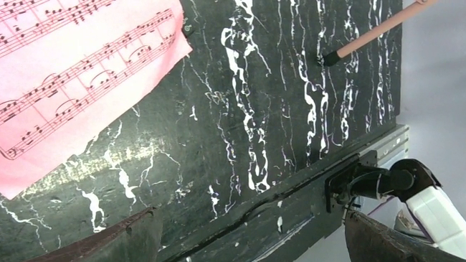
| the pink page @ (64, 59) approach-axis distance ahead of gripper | 12 centimeters |
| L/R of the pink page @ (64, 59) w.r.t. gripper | Left |
